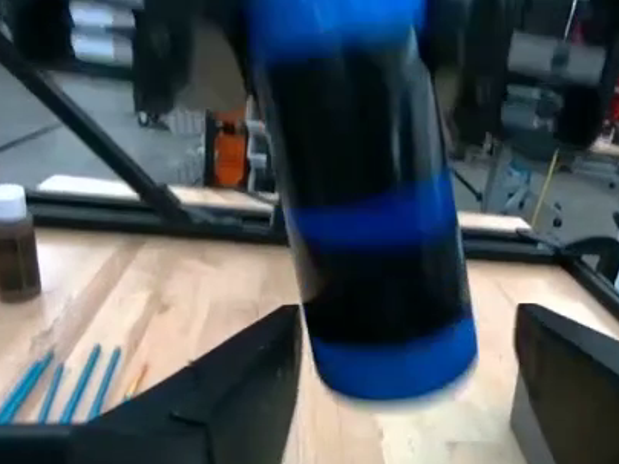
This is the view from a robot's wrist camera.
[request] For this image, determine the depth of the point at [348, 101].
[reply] Its depth is about 0.087 meters.
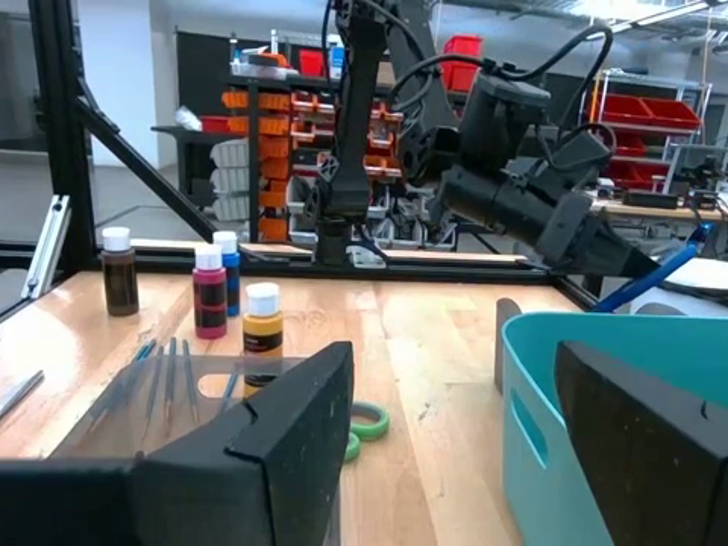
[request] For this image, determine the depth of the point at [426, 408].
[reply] Its depth is about 0.432 meters.
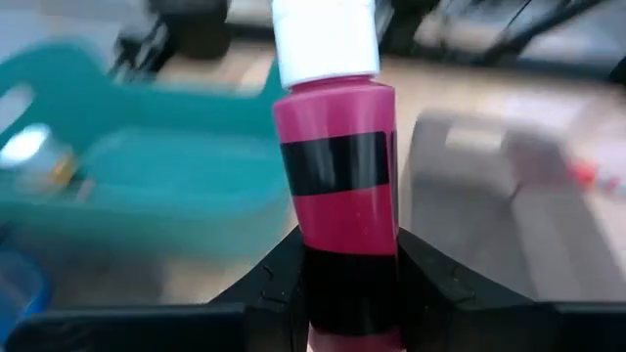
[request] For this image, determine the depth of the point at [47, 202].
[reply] Its depth is about 0.199 meters.
